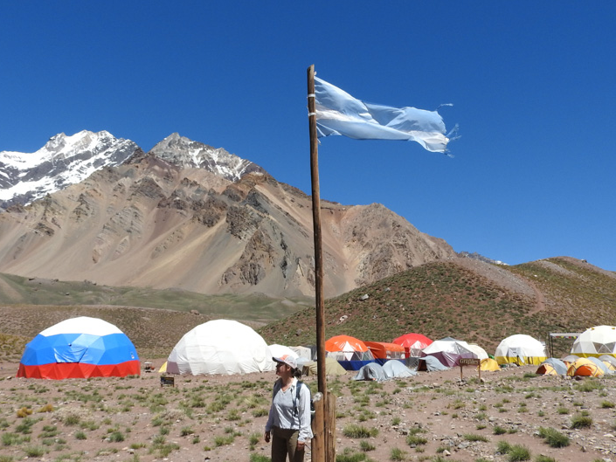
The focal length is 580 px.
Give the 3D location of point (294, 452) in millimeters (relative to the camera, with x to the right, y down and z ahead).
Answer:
(-199, 3105, 8152)

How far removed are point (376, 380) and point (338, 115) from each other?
63.1 ft

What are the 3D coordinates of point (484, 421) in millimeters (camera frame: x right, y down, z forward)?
(4141, 4477, 13791)

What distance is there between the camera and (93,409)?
1821 cm

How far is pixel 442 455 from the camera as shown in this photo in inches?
435

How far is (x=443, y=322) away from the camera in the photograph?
5349cm

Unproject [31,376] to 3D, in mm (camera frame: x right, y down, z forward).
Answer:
(-13821, 7308, 28803)

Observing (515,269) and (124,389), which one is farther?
(515,269)

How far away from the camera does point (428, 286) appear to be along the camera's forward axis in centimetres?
6194

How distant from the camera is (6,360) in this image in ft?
145

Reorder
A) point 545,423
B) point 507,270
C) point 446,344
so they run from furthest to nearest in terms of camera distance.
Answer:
1. point 507,270
2. point 446,344
3. point 545,423

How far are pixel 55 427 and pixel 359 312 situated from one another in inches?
1843

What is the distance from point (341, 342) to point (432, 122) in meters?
32.0

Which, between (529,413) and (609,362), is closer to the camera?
(529,413)

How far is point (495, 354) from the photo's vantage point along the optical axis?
139 feet

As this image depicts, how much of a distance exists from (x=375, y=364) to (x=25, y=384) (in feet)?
52.2

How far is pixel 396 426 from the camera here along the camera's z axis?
541 inches

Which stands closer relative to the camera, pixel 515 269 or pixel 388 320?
pixel 388 320

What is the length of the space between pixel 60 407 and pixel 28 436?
13.5 ft

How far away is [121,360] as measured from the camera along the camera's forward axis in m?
31.2

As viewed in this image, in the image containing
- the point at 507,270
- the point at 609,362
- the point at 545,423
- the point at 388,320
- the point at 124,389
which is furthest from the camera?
the point at 507,270

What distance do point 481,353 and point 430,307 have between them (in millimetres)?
17019

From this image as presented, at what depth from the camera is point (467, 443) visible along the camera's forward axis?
11.8 metres
